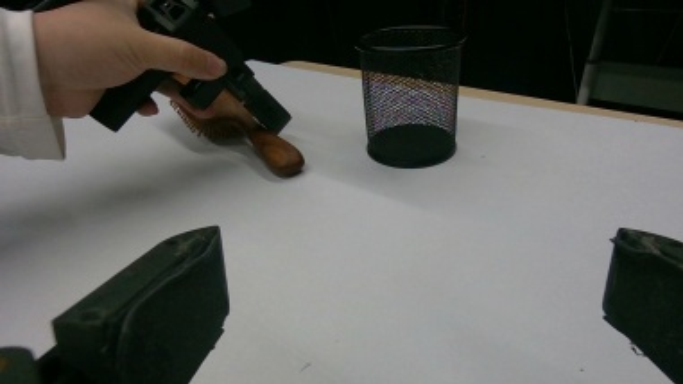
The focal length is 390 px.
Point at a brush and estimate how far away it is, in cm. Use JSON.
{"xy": [275, 153], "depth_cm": 33.3}
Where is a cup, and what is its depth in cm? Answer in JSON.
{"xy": [411, 88], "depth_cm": 29.5}
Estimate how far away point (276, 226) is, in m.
0.274
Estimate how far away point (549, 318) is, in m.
0.198
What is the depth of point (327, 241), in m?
0.259
